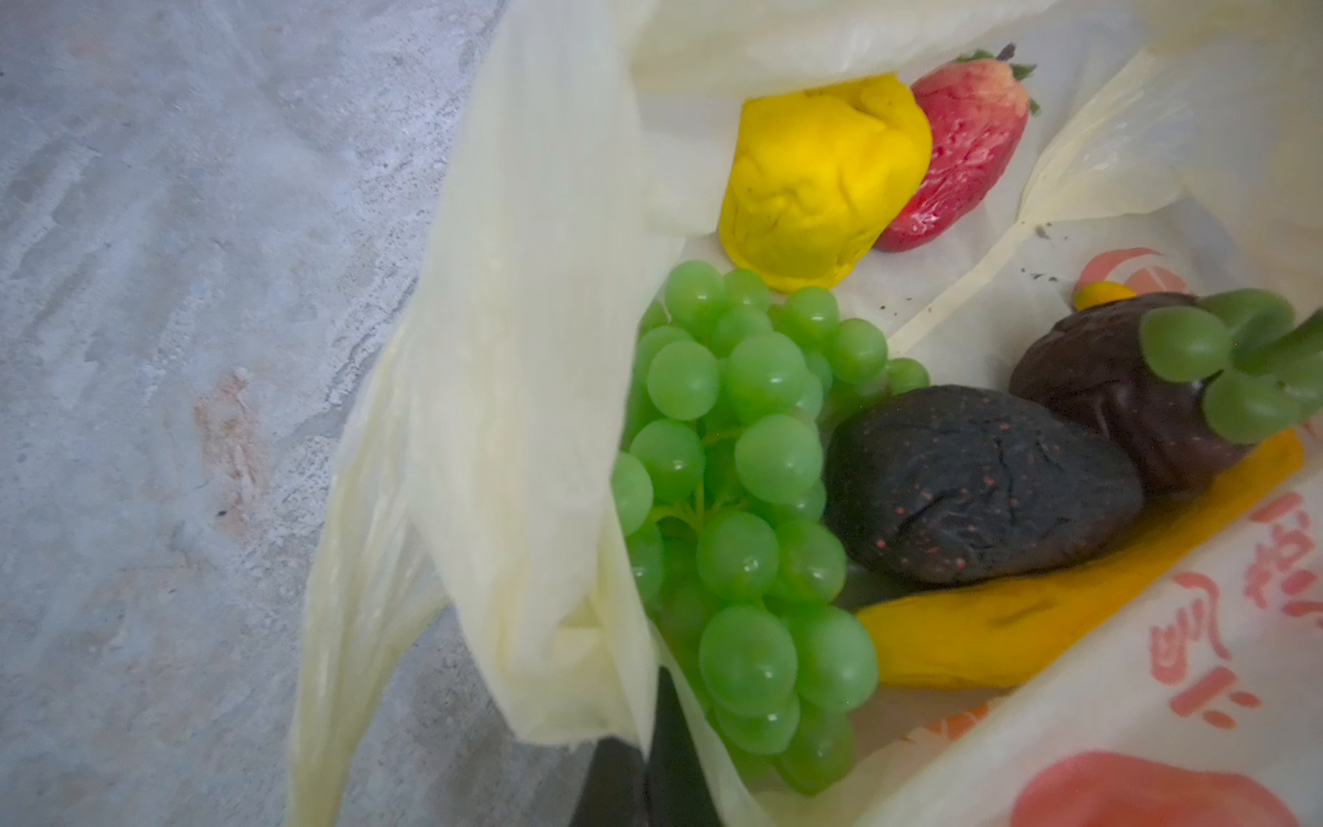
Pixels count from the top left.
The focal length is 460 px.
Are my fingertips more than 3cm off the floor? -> Yes.
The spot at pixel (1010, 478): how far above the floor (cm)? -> Its height is 4.5cm.
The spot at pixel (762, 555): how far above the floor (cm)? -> Its height is 5.9cm.
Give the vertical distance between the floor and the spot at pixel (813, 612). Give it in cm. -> Its height is 5.2cm.
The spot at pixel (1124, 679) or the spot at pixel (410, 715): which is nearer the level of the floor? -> It's the spot at pixel (410, 715).
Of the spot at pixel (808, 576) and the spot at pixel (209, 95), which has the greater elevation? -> The spot at pixel (808, 576) is higher.
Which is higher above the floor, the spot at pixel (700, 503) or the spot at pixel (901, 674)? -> The spot at pixel (700, 503) is higher.
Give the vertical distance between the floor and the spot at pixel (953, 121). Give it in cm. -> It's 3.9cm up.
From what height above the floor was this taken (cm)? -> It's 15.7cm up.
